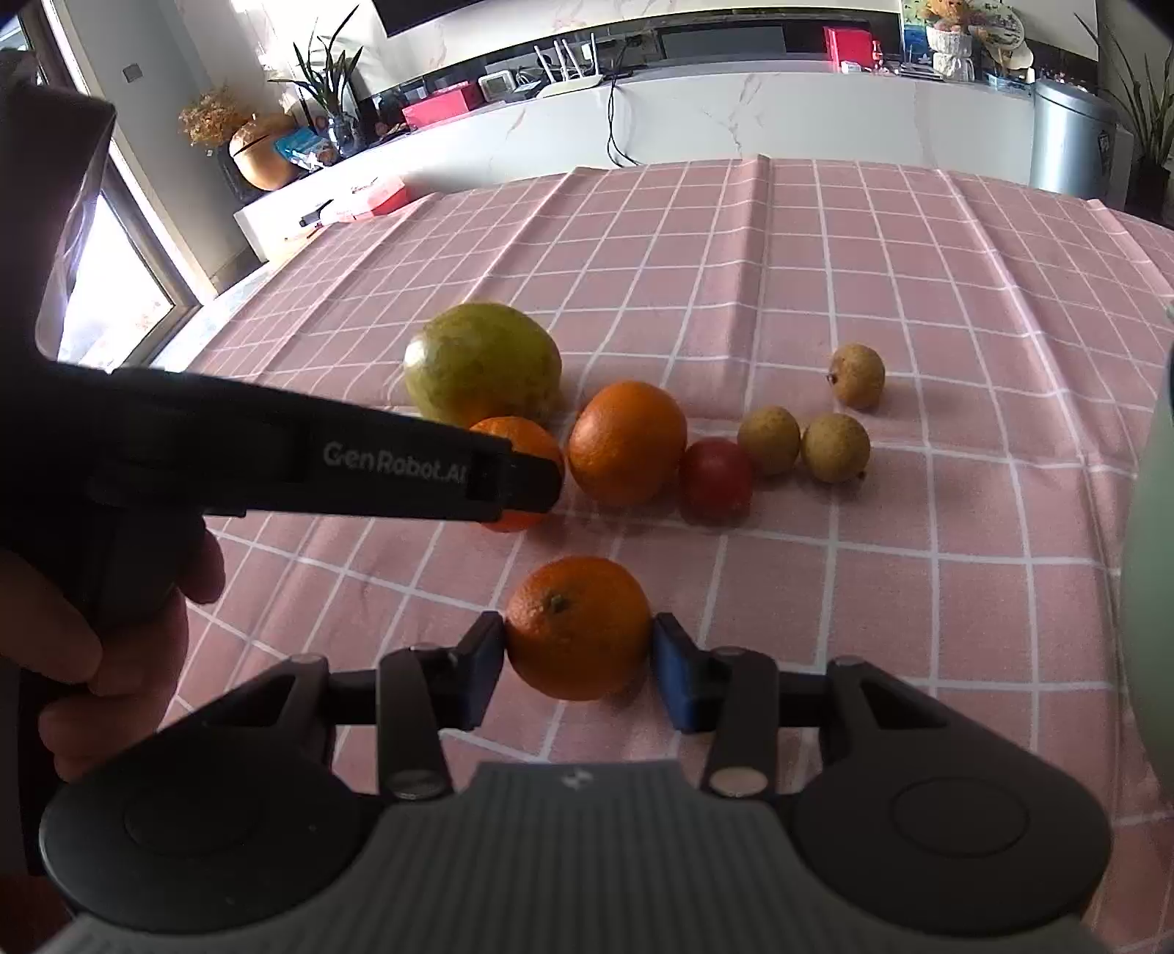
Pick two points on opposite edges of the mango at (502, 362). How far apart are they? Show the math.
True size ~ 6.7 cm
Endpoints: (404, 369), (560, 359)
Size in the image = sqrt((560 - 404)**2 + (369 - 359)**2) = 156 px
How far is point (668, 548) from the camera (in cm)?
19.2
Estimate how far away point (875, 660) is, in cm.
14.7
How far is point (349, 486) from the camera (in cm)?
8.9
